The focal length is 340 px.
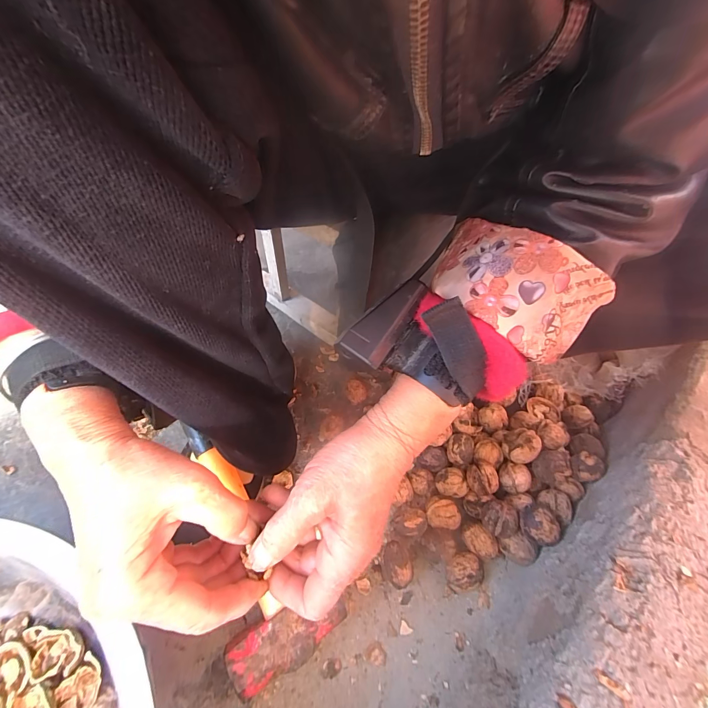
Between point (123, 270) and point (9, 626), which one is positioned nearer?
point (123, 270)

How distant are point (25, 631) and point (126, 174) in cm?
34.9

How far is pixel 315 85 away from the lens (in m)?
0.142

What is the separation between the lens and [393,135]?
0.182 meters

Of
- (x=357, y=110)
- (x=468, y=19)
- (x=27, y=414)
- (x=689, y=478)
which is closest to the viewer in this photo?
(x=468, y=19)

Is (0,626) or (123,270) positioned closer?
(123,270)

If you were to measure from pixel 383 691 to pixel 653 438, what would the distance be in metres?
0.301

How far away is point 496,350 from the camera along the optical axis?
18.5 centimetres

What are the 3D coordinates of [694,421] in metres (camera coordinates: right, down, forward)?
(0.289, 0.057, 0.288)

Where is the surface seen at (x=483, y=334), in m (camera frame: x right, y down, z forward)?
(0.071, -0.011, 0.186)

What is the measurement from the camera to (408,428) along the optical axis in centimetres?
19.4

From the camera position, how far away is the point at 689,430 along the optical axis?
283 millimetres

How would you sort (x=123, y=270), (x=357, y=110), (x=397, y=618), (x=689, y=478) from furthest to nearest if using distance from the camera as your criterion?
(x=397, y=618), (x=689, y=478), (x=357, y=110), (x=123, y=270)

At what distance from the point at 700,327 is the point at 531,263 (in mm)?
331

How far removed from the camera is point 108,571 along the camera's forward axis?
0.150m

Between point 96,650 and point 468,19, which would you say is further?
point 96,650

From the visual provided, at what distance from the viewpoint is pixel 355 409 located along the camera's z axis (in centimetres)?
42.7

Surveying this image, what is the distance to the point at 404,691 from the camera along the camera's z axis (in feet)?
0.879

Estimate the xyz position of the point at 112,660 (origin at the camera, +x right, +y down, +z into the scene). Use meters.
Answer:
(-0.137, 0.174, 0.193)

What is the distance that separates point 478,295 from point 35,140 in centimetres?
18.8

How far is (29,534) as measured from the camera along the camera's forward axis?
9.09 inches

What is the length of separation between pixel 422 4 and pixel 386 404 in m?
0.169

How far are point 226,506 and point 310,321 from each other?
32.9 centimetres
